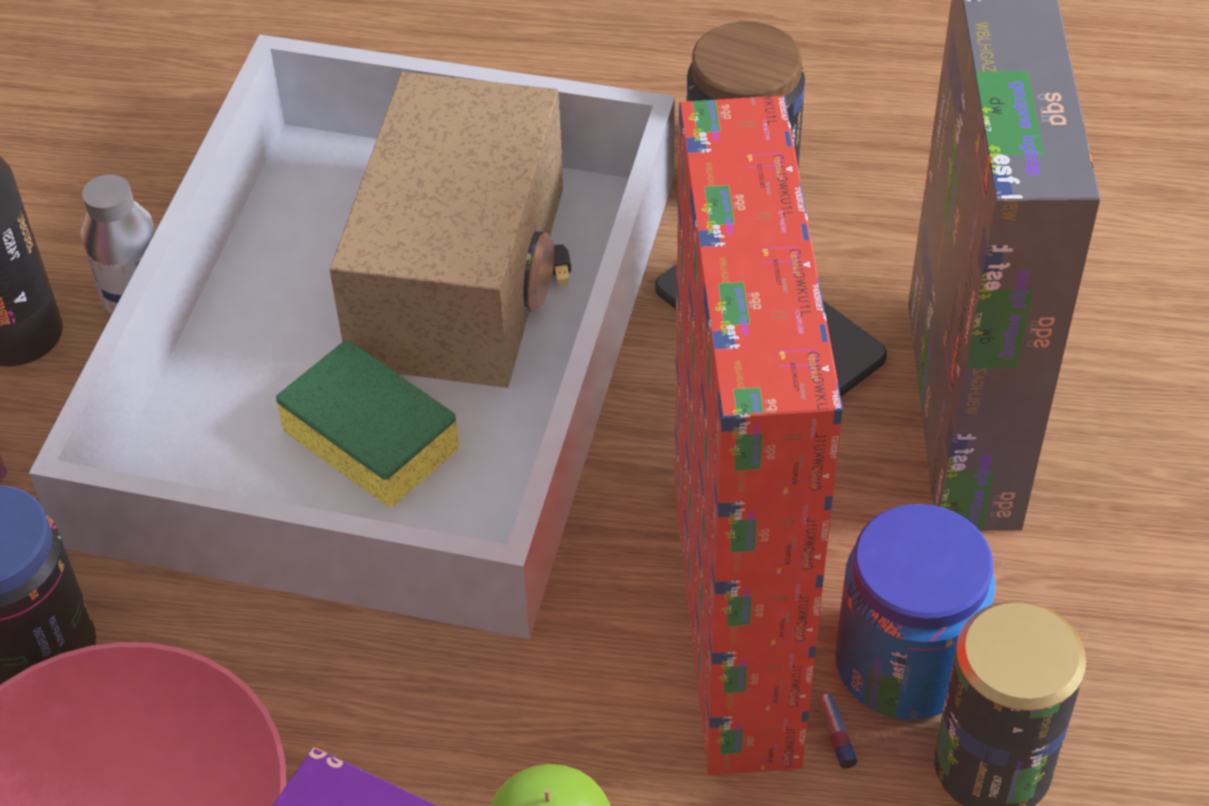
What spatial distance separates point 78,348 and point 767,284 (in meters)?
0.591

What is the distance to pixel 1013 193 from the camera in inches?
40.78

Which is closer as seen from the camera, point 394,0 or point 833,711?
point 833,711

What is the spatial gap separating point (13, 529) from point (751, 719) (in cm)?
41.5

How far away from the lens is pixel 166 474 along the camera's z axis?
1290 mm

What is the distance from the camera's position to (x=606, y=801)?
109.1cm

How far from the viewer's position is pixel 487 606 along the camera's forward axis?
1194 millimetres

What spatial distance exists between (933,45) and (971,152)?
454 mm

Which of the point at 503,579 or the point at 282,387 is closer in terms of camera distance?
the point at 503,579

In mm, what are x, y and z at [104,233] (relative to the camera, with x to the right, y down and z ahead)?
(-318, -108, 1306)

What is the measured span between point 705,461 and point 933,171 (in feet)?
1.065

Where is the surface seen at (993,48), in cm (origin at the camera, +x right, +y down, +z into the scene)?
(21.0, -19.1, 110.6)

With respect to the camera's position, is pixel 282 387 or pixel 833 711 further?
pixel 282 387

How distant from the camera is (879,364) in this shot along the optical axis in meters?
1.334

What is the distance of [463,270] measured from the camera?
1266mm

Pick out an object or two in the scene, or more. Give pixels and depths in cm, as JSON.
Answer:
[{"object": "box", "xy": [998, 253], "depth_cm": 106.4}, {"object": "sponge", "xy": [368, 423], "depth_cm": 126.8}]

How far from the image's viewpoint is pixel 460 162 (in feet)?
4.354

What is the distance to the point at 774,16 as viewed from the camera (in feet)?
5.131
